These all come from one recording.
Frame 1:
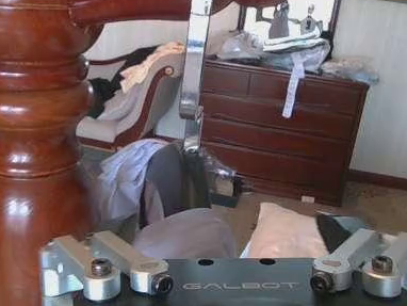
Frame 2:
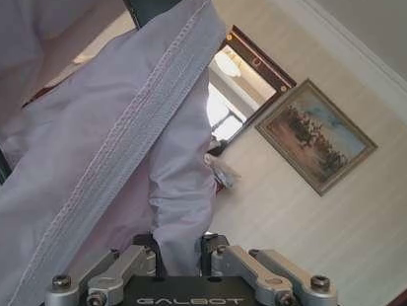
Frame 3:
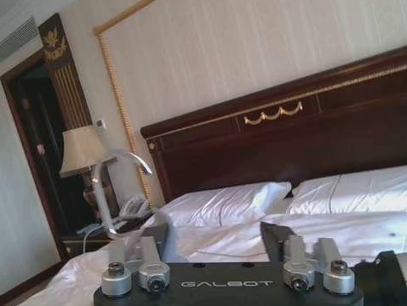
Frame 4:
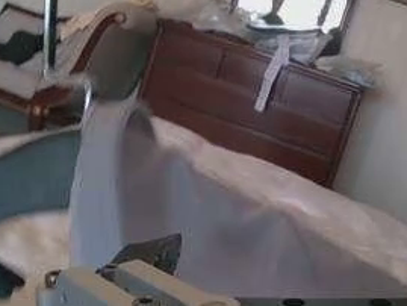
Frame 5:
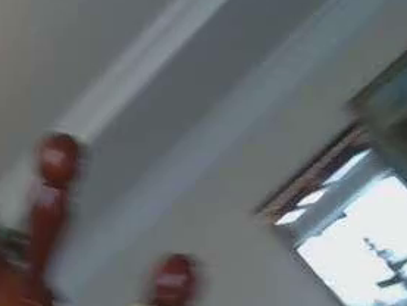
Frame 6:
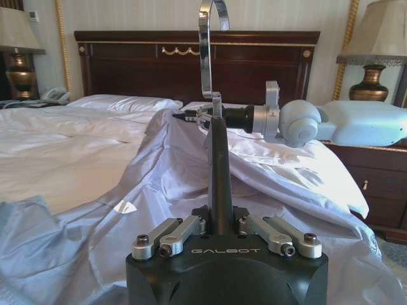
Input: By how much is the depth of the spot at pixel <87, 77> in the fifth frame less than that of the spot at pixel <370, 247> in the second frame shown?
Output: 0.77 m.
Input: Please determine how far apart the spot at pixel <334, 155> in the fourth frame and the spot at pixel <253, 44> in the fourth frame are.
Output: 0.74 m.
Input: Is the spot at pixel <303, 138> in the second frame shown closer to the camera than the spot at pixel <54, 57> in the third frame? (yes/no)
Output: No.
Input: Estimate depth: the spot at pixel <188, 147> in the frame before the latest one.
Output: 3.64 m.
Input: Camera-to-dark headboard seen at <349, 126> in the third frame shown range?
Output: 1.69 m.
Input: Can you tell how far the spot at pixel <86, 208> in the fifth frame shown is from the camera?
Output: 3.31 m.
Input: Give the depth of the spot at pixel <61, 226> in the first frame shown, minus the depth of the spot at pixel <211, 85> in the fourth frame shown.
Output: -2.96 m.
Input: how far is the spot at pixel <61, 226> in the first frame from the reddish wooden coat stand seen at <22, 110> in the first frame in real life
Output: 0.07 m.
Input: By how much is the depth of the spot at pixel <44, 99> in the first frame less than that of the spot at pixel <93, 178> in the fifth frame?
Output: 2.90 m.
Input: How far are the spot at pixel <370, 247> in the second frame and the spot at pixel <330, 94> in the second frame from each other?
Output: 1.33 m.
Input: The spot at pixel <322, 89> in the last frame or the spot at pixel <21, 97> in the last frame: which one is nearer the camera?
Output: The spot at pixel <322, 89> in the last frame.
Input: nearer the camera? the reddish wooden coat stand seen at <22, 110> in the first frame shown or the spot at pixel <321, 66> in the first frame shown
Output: The reddish wooden coat stand seen at <22, 110> in the first frame shown.
